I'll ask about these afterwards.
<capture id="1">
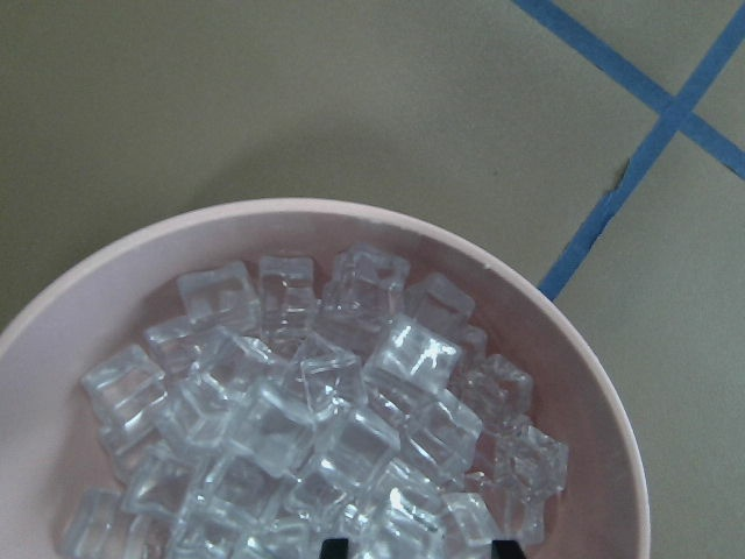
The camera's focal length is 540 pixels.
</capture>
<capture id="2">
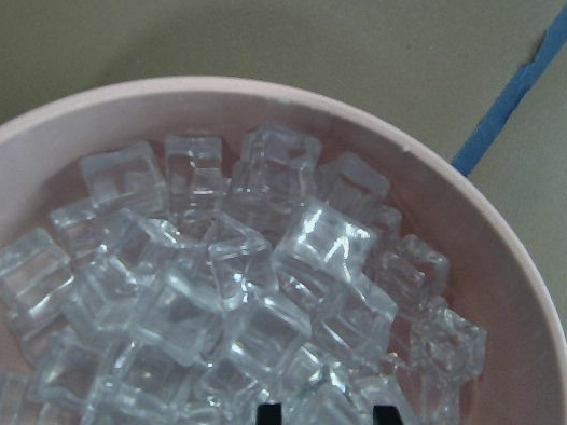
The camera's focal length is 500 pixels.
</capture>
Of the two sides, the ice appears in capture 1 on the left.
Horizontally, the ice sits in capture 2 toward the left.
